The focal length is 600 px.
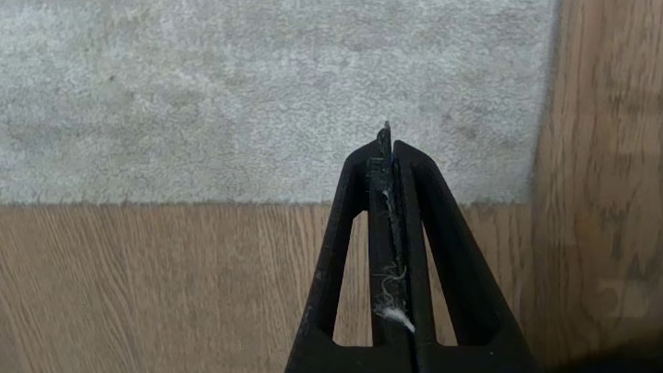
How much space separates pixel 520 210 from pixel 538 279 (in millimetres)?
75

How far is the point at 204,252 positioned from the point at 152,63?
0.577 feet

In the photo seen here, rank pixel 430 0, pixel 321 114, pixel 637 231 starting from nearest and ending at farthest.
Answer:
pixel 430 0 → pixel 321 114 → pixel 637 231

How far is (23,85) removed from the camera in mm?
480

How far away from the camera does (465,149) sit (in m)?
0.483

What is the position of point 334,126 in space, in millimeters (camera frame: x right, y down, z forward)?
(3, -48, 483)

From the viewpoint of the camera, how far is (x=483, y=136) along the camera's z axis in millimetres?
479

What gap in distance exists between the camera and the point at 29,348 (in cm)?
60.4

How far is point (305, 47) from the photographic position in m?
0.459

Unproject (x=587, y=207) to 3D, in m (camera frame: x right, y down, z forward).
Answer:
(0.221, 0.019, 0.515)

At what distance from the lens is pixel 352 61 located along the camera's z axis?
1.513 ft

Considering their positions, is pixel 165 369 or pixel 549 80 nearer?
pixel 549 80

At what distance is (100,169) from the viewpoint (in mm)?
507

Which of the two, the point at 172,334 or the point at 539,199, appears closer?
the point at 539,199

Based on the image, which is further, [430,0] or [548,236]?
[548,236]

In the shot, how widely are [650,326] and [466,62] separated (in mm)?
321

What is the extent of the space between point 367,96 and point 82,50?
0.734ft

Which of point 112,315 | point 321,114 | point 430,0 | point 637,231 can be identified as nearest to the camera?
point 430,0

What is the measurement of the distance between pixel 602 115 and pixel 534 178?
0.240 feet

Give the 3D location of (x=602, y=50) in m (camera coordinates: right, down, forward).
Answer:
(0.209, -0.104, 0.459)

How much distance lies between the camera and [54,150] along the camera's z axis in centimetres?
50.3

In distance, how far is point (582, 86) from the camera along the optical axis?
0.472m

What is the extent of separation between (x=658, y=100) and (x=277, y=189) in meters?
0.316
